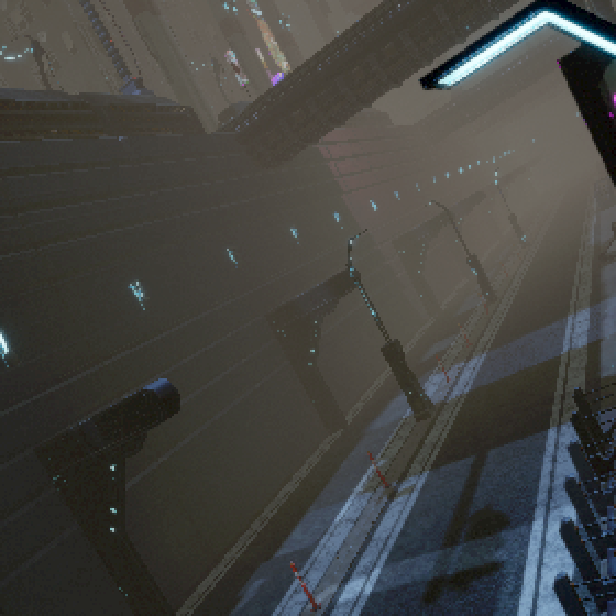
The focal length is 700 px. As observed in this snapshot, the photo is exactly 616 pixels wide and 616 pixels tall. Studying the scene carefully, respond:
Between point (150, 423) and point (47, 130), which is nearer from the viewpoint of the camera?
point (150, 423)

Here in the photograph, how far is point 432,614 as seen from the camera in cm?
1001

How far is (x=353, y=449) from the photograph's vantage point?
2161cm

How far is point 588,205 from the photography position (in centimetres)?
5624

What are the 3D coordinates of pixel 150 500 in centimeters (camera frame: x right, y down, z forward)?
(-382, 468, 1627)

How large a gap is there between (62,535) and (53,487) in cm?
106

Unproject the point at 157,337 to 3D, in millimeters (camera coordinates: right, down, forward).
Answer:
(-4246, 915, 19508)

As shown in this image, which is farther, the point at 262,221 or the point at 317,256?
the point at 317,256

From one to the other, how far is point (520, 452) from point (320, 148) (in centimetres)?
2615

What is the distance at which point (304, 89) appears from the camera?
28.3 meters

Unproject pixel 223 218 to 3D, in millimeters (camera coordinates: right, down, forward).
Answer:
(-3108, -2998, 25836)

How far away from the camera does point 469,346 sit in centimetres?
2782

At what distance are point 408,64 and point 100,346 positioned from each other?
16.5m

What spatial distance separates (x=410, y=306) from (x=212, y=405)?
21930 mm

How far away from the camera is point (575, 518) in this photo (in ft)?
35.6

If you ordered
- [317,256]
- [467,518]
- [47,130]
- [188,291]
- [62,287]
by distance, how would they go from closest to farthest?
[467,518] < [62,287] < [47,130] < [188,291] < [317,256]

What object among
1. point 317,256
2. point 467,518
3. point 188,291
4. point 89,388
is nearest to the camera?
point 467,518

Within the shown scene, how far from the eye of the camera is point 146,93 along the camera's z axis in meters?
27.6

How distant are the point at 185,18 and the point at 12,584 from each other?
2192 inches

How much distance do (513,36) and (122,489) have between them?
1264 cm

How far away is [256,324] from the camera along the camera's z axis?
24.4 meters

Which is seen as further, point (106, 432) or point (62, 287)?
point (62, 287)

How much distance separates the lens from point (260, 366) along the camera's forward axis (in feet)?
76.9
